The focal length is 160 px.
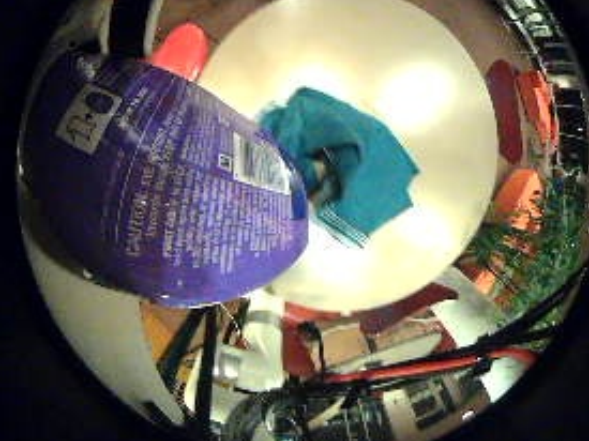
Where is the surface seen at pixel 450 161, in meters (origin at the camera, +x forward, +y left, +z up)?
(0.283, -0.406, 0.122)

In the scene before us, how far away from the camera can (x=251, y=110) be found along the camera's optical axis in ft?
0.871

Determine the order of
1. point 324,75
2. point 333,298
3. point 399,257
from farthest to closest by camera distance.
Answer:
point 333,298, point 399,257, point 324,75

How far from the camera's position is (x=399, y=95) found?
0.231 metres

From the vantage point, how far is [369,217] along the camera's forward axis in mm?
337

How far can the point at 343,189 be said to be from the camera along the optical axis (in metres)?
0.207

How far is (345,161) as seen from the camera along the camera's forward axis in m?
0.188

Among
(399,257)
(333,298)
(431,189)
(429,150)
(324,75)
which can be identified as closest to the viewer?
(324,75)

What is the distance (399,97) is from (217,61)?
0.419 m

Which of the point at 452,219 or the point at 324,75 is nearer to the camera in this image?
the point at 324,75

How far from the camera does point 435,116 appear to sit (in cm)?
24.1

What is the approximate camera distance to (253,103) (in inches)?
10.22

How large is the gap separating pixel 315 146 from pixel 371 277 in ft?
1.267

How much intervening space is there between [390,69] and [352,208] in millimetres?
327

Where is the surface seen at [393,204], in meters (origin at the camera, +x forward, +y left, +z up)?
(0.326, -0.220, 0.026)

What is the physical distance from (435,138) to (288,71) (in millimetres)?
379

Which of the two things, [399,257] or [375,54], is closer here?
[375,54]

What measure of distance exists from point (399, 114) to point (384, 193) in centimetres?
18.0

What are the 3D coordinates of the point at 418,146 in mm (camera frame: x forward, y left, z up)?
(276, -284, 151)

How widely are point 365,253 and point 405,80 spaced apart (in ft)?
1.408

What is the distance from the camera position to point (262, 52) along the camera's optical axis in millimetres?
210

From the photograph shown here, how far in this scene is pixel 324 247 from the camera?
1.253ft

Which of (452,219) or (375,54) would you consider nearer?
(375,54)
